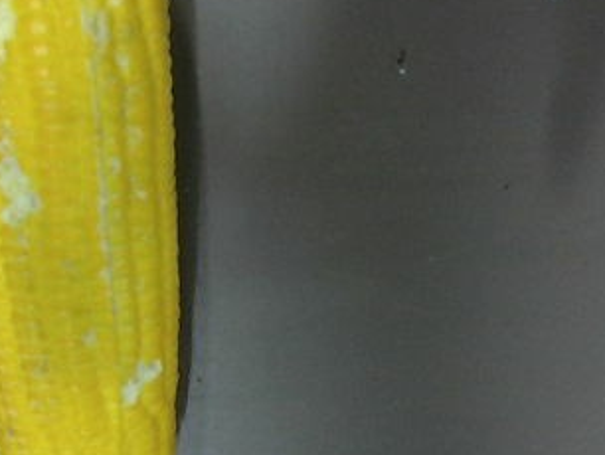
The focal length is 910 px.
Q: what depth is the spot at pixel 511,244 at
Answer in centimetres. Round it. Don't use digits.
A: twenty-four centimetres
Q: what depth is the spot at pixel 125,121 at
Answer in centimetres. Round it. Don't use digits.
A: eighteen centimetres
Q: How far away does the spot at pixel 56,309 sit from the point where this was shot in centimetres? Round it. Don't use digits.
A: nineteen centimetres
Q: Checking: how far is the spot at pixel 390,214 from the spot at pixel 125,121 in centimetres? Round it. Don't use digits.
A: nine centimetres
